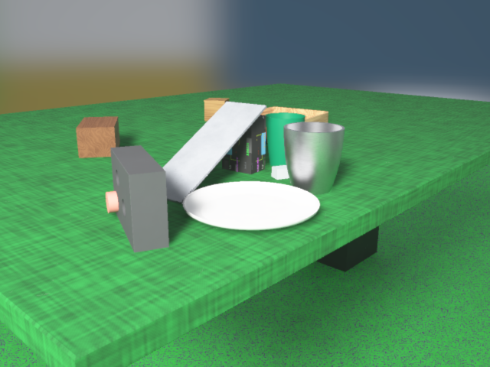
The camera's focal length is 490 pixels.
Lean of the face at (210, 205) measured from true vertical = 89°
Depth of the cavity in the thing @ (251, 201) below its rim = 1.1 centimetres
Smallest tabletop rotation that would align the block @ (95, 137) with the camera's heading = 11°
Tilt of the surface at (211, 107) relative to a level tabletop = 90°
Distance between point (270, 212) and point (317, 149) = 10.7 centimetres
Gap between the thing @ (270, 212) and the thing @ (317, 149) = 1.2 centimetres
